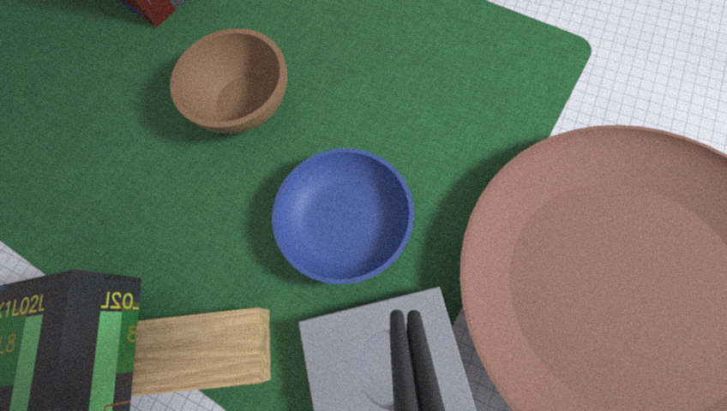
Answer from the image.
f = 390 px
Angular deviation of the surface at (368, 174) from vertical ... 48 deg
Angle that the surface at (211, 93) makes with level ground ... 48 deg
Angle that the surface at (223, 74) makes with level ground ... 50 deg
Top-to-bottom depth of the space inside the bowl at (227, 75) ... 1.2 inches
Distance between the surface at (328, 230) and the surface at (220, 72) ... 6.1 inches
